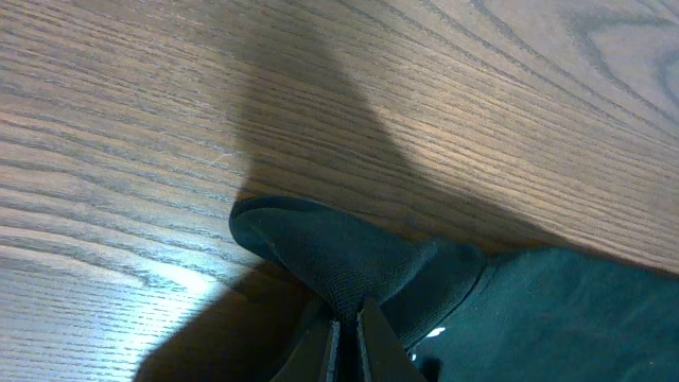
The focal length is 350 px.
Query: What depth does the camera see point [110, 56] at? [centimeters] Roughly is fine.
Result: 19 cm
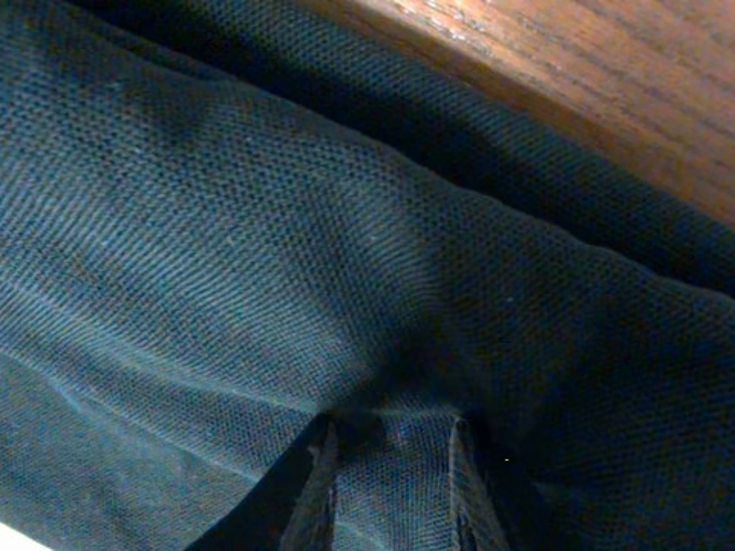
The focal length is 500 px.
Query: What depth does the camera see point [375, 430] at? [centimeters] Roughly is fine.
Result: 10 cm
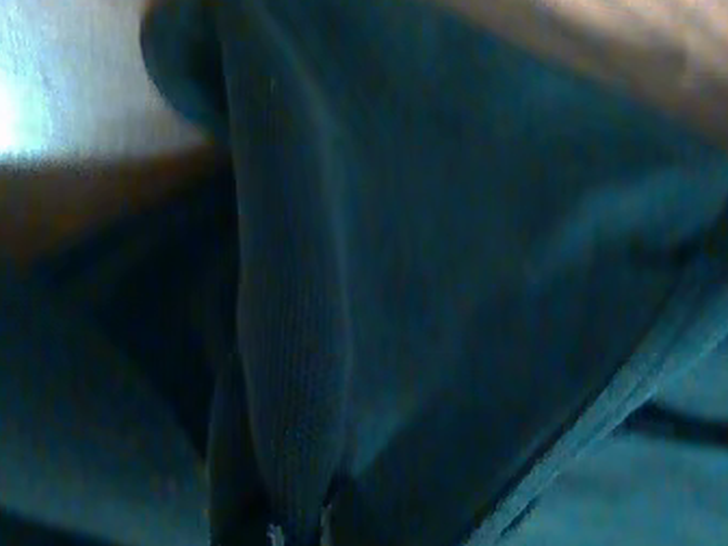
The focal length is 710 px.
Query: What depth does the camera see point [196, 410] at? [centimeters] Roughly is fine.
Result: 19 cm
